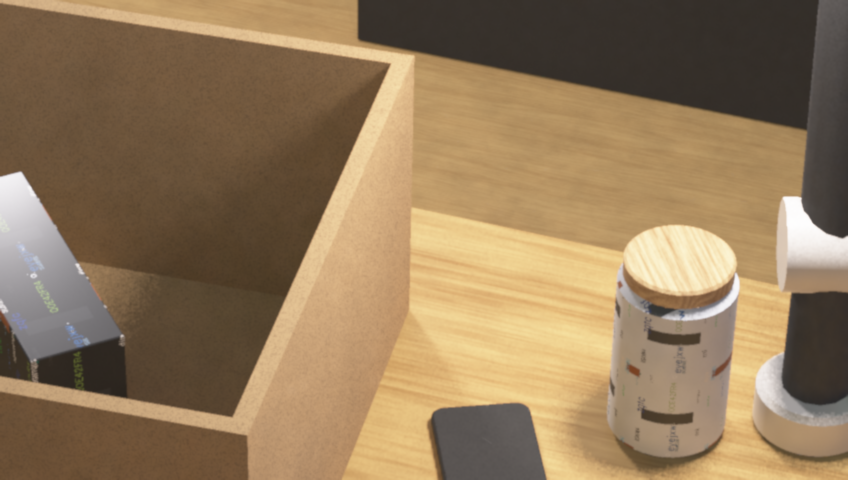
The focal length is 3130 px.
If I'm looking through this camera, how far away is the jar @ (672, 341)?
approximately 6.7 ft
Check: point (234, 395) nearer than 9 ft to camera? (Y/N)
Y
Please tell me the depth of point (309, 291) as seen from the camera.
approximately 6.3 ft
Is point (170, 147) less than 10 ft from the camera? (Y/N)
Y
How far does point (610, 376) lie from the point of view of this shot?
approximately 7.0 ft
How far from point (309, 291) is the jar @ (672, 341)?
approximately 0.9 ft
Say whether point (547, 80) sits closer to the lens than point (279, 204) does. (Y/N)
N
